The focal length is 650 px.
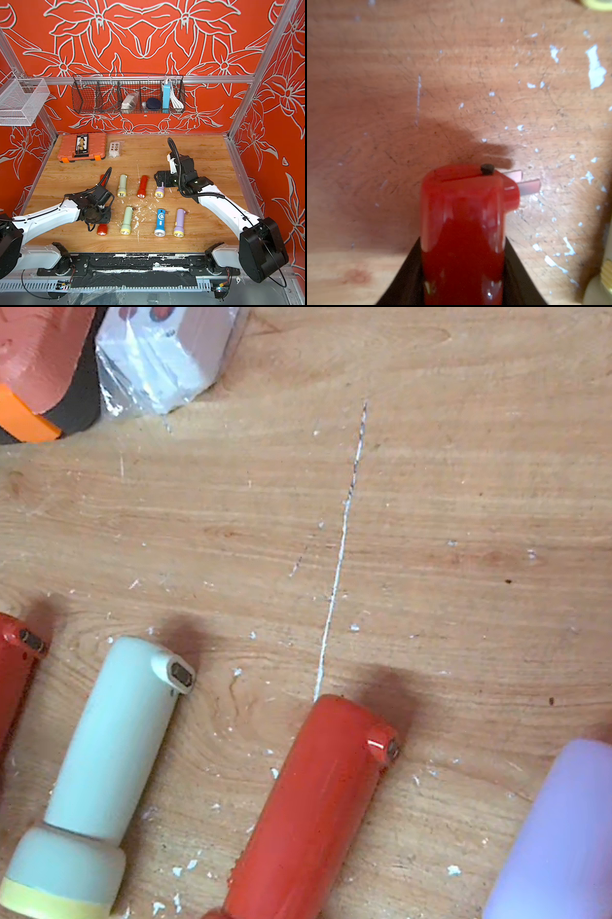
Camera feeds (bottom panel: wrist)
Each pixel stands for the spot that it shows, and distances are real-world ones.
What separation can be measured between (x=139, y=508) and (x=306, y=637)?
0.492 ft

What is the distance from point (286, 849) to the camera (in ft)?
0.786

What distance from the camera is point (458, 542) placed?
29.6 cm

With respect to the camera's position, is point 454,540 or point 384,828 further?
point 454,540

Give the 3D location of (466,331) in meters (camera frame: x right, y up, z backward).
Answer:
(0.084, 0.131, -0.343)

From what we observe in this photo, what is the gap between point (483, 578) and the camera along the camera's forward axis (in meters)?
0.283

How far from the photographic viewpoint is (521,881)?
195 millimetres

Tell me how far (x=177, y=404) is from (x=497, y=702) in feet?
0.892

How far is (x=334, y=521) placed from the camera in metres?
0.336

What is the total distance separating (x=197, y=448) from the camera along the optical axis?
40.8 cm

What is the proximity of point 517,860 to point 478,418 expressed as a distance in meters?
0.200

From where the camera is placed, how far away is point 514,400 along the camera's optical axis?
1.023 ft

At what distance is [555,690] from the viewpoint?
0.247 meters

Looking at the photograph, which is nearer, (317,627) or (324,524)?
(317,627)

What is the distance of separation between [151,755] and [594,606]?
0.208 meters

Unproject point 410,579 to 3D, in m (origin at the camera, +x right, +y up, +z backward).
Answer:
(0.050, 0.013, -0.301)

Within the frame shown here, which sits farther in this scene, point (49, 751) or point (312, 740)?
point (49, 751)

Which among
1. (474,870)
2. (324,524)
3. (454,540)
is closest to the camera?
(474,870)

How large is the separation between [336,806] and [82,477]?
0.956 ft

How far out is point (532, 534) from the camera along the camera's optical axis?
27.9cm

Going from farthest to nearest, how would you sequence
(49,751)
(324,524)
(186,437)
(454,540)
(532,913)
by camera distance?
(186,437) → (49,751) → (324,524) → (454,540) → (532,913)

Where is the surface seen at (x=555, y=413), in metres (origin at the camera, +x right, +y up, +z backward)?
(0.115, 0.083, -0.298)

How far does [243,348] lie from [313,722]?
0.817 feet
